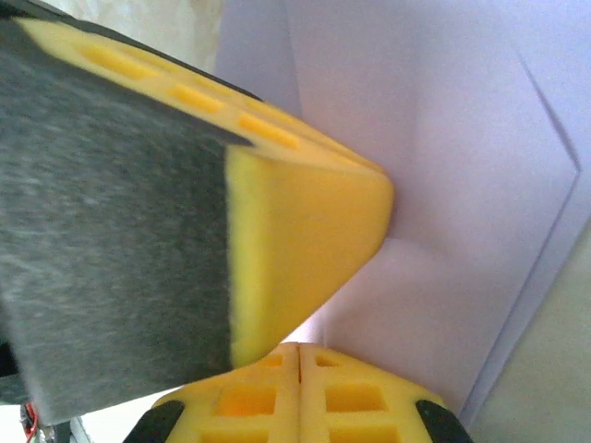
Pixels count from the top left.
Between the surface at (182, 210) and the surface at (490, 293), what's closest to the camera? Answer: The surface at (182, 210).
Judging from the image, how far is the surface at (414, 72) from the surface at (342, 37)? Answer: 0.019 m.
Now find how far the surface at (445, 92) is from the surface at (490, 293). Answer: 0.037 m.
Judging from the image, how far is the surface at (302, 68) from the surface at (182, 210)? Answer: 0.056 m.
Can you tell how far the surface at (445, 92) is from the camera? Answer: 0.065 m.
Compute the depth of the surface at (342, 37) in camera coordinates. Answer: 0.077 m.
